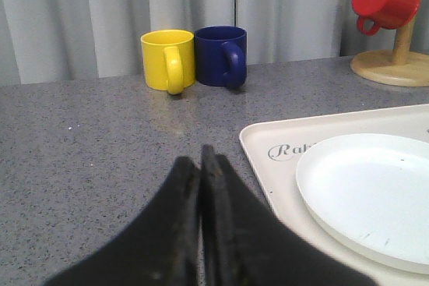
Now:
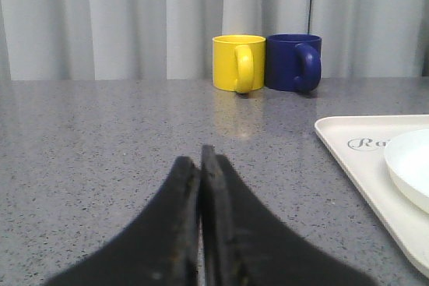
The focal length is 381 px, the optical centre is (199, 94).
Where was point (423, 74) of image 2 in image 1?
[341, 53]
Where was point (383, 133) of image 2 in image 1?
[300, 136]
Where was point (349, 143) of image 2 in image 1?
[270, 152]
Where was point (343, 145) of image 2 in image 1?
[264, 155]
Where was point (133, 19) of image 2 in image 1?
[55, 19]
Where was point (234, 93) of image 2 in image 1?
[166, 93]
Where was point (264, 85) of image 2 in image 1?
[195, 80]
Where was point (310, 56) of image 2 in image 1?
[235, 55]
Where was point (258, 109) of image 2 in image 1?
[189, 113]
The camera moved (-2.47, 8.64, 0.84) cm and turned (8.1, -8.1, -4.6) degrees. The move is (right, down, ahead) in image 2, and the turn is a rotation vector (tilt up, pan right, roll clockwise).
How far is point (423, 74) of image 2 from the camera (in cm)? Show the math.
Same point in image 1: (341, 53)
Lens distortion: small
Corrected for the turn = (341, 53) rotated by (-8.1, 8.1, 4.6) degrees = (407, 121)
Shift in y = 121 - 74 = 47 px
Pixels from centre = 121 - 94 = 27 px
Depth = (focal length * move down - pixels from centre * move ahead) / shift = (381 * 8.64 - 27 * 0.84) / 47 = (3291.84 - 22.68) / 47 = 3269.16 / 47 = 69.6 cm
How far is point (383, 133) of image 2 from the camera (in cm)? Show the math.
Same point in image 1: (300, 136)
Lens distortion: small
Corrected for the turn = (300, 136) rotated by (-8.1, 8.1, 4.6) degrees = (358, 206)
Shift in y = 206 - 133 = 73 px
Pixels from centre = 206 - 94 = 112 px
Depth = (focal length * move down - pixels from centre * move ahead) / shift = (381 * 8.64 - 112 * 0.84) / 73 = (3291.84 - 94.08) / 73 = 3197.76 / 73 = 43.8 cm
